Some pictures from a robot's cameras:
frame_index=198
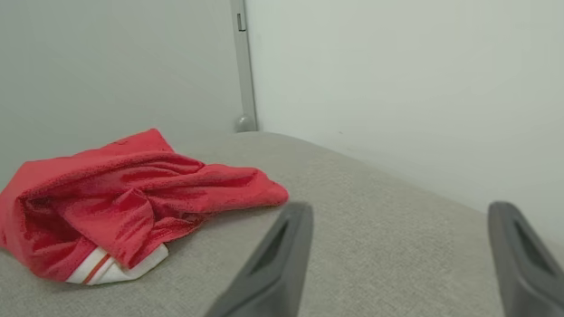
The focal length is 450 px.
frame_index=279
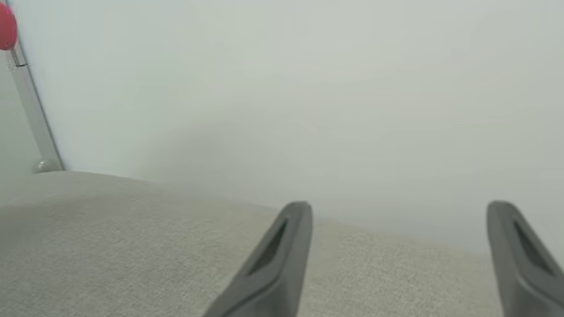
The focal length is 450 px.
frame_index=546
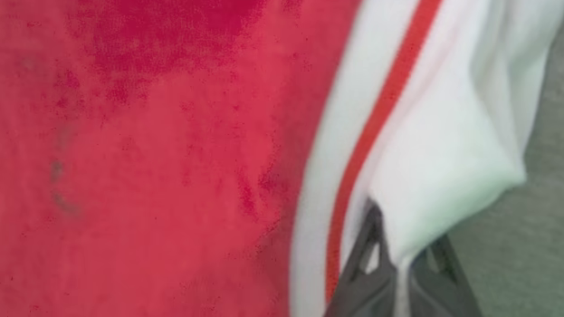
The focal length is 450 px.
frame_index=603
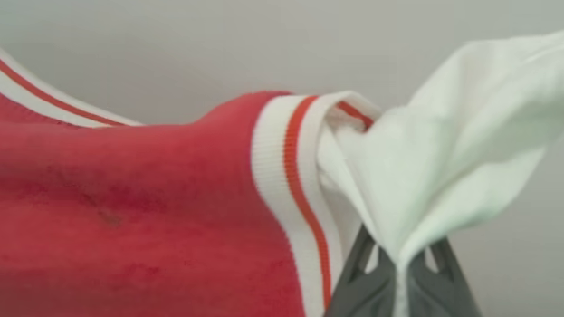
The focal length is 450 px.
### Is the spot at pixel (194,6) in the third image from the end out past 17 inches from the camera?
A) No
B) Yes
B)

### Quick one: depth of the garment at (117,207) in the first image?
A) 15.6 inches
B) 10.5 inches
A)

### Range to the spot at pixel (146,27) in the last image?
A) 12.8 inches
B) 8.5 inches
A)

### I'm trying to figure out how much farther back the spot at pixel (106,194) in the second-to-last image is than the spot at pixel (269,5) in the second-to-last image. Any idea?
0.9 inches

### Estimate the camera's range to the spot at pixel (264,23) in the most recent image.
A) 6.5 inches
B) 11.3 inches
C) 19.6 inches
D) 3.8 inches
B)

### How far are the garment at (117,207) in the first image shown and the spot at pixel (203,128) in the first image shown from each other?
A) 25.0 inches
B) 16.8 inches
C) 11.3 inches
A)

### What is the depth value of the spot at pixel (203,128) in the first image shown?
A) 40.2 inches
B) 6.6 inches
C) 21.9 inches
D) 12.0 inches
A)

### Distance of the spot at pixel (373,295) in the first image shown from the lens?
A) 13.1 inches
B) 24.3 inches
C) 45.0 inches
A)

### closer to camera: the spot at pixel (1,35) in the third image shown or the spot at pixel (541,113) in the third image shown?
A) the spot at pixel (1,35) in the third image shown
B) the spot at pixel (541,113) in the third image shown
B)

